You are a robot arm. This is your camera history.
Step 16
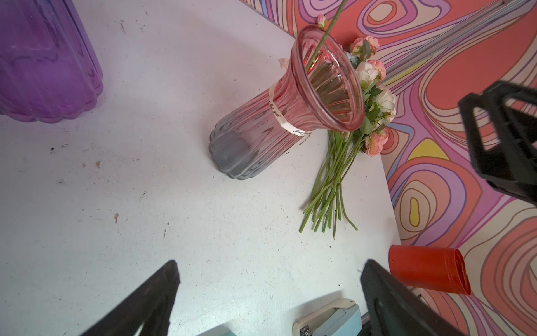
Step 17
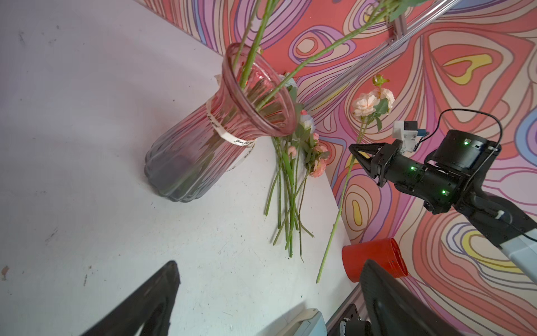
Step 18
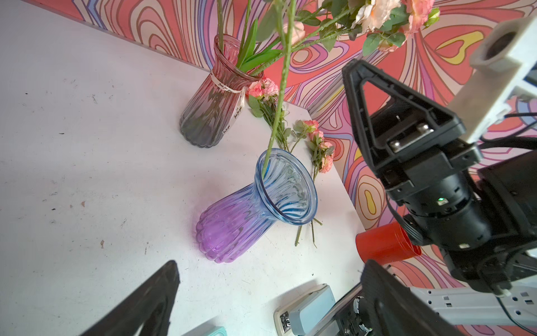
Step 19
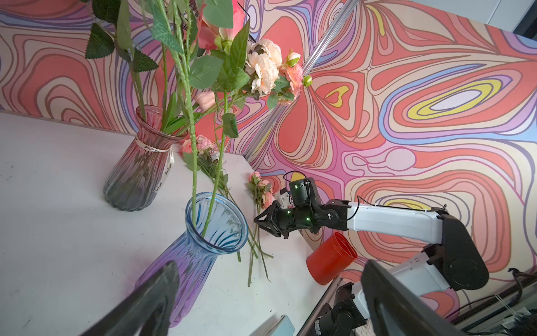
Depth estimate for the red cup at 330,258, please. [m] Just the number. 0.647
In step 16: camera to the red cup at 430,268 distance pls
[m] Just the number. 0.490
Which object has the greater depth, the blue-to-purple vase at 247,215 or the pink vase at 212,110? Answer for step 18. pink vase
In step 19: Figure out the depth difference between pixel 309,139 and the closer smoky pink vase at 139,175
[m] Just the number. 0.524
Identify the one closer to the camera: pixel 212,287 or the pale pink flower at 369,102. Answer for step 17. pixel 212,287
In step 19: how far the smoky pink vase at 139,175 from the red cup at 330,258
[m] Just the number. 0.614
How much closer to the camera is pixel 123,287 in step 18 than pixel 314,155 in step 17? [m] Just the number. 0.424
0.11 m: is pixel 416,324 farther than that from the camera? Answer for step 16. no
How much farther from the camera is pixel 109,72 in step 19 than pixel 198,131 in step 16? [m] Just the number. 0.210
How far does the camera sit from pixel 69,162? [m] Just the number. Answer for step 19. 0.428
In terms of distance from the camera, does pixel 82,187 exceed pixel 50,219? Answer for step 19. yes
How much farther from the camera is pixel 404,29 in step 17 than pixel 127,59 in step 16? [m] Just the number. 0.396
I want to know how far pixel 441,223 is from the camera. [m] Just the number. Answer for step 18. 0.186
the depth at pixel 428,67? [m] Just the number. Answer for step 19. 0.674
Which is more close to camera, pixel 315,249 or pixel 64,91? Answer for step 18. pixel 64,91
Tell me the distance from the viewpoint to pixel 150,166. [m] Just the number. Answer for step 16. 0.256
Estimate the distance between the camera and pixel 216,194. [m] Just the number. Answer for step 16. 0.302
